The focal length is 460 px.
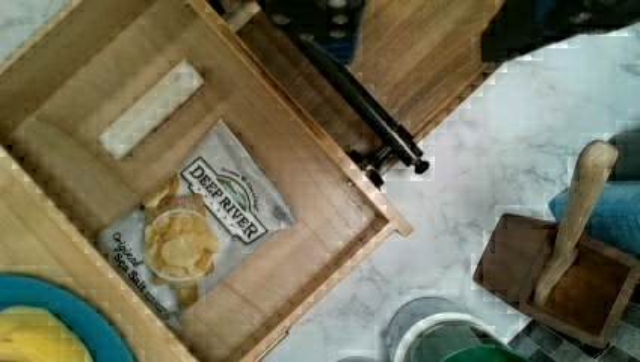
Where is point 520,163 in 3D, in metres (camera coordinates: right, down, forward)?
(0.212, -0.014, 0.514)

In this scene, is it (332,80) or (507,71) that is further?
(507,71)

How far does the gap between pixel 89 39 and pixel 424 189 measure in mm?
383

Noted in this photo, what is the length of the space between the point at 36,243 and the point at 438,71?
42.1cm

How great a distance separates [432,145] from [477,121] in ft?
0.185

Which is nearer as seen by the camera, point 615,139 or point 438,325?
point 438,325

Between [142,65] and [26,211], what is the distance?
0.189 metres

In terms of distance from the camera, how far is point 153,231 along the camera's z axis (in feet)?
1.505

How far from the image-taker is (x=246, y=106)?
0.497 meters

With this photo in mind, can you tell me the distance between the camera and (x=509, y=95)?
0.514 m

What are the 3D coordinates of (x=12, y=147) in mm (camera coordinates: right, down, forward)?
(-334, -31, 495)

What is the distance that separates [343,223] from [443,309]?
13.5 centimetres

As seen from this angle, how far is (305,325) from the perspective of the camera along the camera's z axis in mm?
513

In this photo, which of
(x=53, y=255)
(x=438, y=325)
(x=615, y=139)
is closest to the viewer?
(x=53, y=255)

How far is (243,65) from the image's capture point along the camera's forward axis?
1.637 ft

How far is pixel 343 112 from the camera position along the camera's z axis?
0.508 metres

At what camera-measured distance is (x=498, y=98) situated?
0.515 m

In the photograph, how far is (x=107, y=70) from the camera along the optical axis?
49.9 centimetres

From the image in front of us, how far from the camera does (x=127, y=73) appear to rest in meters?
0.498

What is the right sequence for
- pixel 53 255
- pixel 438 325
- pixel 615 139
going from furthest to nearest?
pixel 615 139, pixel 438 325, pixel 53 255

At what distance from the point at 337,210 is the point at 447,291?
15.3cm

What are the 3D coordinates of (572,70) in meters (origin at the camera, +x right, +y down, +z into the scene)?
(0.270, -0.116, 0.513)

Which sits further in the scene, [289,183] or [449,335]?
[289,183]
